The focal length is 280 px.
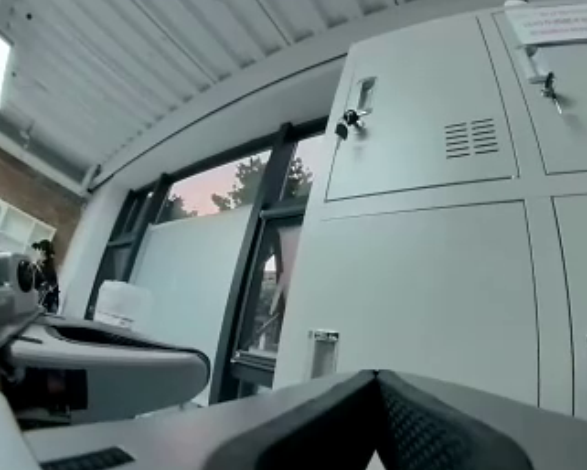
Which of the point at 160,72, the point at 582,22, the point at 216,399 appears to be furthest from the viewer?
the point at 160,72

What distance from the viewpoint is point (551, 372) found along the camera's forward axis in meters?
0.15

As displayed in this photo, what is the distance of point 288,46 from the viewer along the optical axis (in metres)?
1.64

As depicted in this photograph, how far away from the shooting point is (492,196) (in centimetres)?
24.1

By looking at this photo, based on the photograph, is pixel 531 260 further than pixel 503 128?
No

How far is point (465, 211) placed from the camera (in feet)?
0.84

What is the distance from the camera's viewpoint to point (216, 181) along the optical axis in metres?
2.32

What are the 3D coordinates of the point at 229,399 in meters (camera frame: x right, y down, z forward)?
(-0.348, 0.789, 1.286)

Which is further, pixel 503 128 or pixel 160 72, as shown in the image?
pixel 160 72

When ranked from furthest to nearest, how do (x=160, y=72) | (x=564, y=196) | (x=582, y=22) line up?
(x=160, y=72), (x=582, y=22), (x=564, y=196)

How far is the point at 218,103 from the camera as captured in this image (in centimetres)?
200.5

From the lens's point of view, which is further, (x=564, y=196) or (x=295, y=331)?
(x=295, y=331)

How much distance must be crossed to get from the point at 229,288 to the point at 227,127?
119.2cm

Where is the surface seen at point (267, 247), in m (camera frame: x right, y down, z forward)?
(-0.142, 0.070, 1.569)

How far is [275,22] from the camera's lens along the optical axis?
4.929 ft

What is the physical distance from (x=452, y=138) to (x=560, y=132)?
0.449ft

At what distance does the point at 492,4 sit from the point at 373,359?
5.212 feet

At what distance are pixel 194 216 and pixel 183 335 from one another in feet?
3.07

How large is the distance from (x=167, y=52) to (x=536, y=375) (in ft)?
8.28

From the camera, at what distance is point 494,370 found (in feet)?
0.59

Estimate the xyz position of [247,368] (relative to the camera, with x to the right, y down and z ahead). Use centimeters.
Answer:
(-23.7, 61.8, 127.4)

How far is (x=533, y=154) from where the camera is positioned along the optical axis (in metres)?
0.23

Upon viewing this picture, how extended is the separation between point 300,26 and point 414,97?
153.5 cm
